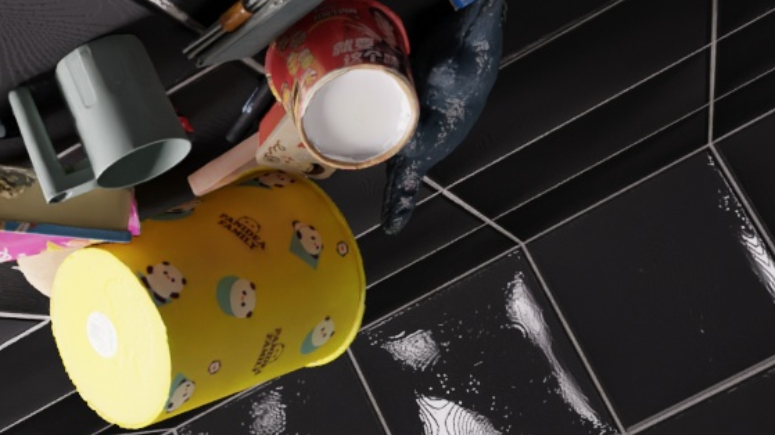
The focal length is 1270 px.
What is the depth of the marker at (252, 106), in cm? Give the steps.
Edge pixels: (267, 80), (227, 143)
Physical size parallel to the image plane: about 7.7 cm
Size in the image = sqrt((267 - 227)^2 + (143 - 80)^2) = 75 px
Depth = focal length * physical size / size in the image = 1270 * 7.7 / 75 = 130.4 cm
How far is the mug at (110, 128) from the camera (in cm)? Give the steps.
Edge pixels: (27, 153), (167, 91)
Physical size parallel to the image plane: about 12.5 cm
Size in the image = sqrt((167 - 27)^2 + (153 - 91)^2) = 153 px
Depth = focal length * physical size / size in the image = 1270 * 12.5 / 153 = 103.8 cm
